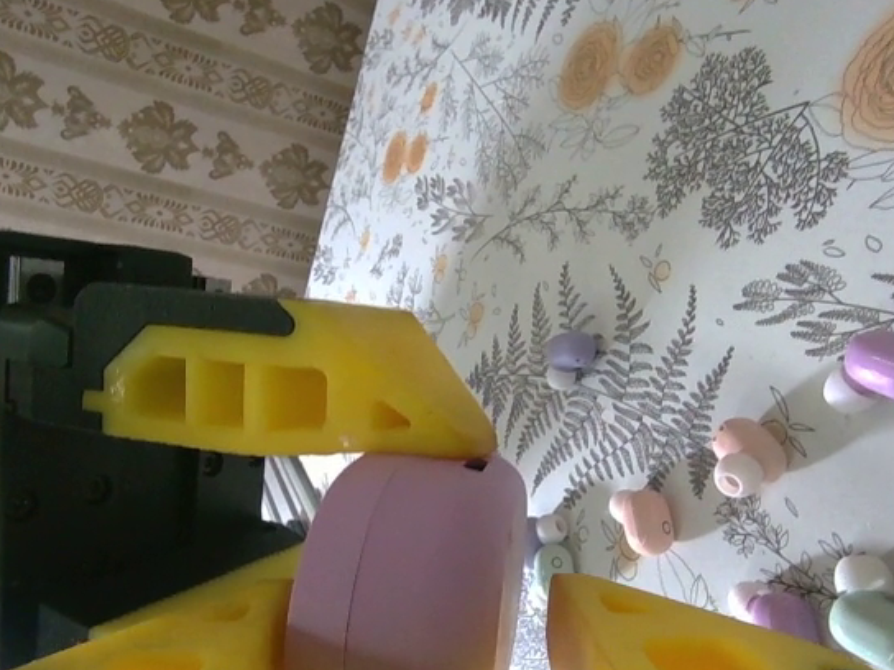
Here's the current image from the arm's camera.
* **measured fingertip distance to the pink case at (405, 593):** 0.017 metres
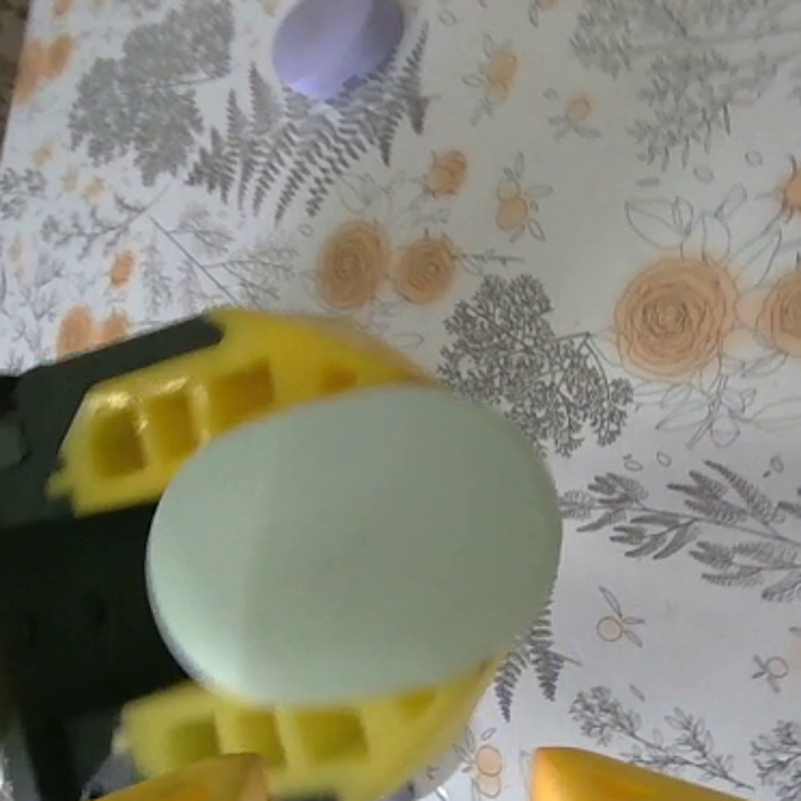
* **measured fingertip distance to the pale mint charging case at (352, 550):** 0.033 metres
